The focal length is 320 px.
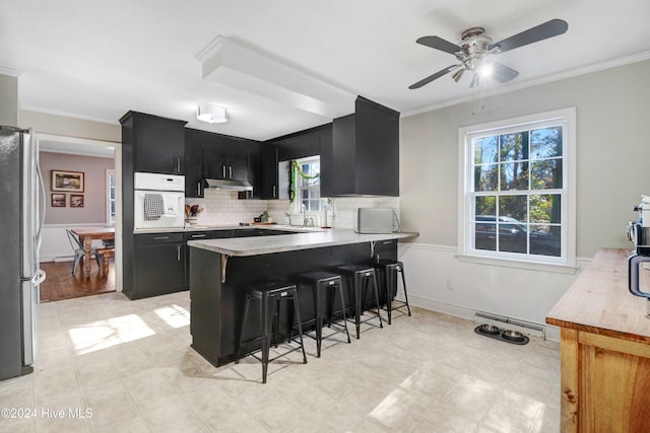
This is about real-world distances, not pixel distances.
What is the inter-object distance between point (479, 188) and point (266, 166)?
3678mm

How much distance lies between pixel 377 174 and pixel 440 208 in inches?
34.3

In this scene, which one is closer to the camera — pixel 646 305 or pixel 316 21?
pixel 646 305

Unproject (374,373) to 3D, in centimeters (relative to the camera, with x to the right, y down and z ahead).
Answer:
(37, 118, 239)

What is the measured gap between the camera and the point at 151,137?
14.3 feet

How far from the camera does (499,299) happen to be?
3.39 m

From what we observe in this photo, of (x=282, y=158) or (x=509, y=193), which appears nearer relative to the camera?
(x=509, y=193)

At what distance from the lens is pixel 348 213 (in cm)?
485

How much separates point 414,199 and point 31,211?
3.75 metres

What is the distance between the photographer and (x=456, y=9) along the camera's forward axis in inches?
80.4

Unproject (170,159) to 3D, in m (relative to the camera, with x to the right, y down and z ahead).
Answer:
(-2.21, -0.81, 4.56)

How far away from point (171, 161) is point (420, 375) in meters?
4.15

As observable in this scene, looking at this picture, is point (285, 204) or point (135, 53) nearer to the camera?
point (135, 53)

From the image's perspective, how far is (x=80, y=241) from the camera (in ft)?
19.0

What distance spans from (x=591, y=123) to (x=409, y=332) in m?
2.53

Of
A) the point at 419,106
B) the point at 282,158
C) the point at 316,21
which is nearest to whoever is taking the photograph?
the point at 316,21

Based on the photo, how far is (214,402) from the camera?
2045mm

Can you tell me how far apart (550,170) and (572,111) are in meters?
0.57

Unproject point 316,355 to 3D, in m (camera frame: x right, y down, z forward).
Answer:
(-0.07, 1.17, 2.68)

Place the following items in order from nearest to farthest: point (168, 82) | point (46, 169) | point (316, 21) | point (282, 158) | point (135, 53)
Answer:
point (316, 21)
point (135, 53)
point (168, 82)
point (282, 158)
point (46, 169)

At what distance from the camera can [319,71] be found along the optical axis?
2938 millimetres

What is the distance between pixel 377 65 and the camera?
2842 millimetres

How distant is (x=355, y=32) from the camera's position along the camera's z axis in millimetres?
2314
